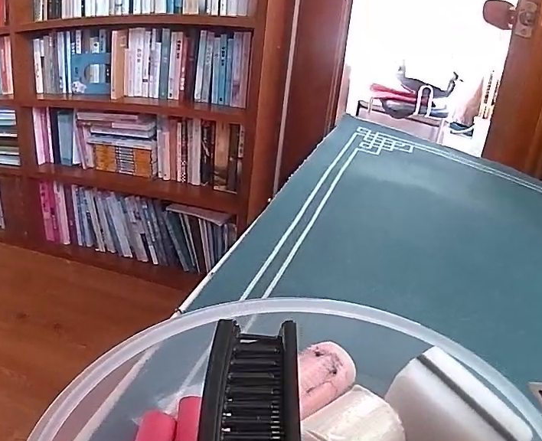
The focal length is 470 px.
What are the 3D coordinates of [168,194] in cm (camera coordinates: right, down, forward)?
(-29.4, -8.1, 135.6)

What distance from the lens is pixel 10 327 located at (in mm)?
1204

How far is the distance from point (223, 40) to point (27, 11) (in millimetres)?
668

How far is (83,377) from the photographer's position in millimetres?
168

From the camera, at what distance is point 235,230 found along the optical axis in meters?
1.376

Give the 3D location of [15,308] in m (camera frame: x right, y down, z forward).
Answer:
(-0.787, 0.236, 1.282)

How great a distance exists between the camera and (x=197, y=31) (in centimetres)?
118.0

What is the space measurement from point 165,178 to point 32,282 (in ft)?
1.858

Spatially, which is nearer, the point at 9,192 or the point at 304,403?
the point at 304,403

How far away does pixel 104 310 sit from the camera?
1319 millimetres

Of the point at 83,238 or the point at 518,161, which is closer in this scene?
the point at 518,161

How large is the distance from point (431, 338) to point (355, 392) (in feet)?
0.197

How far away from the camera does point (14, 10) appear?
1.228 metres

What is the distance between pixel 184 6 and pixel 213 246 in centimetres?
71.6

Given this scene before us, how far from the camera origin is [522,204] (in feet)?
1.566

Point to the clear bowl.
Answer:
(103, 372)

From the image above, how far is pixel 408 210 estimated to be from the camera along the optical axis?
1.347 ft

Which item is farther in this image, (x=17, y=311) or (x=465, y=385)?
(x=17, y=311)
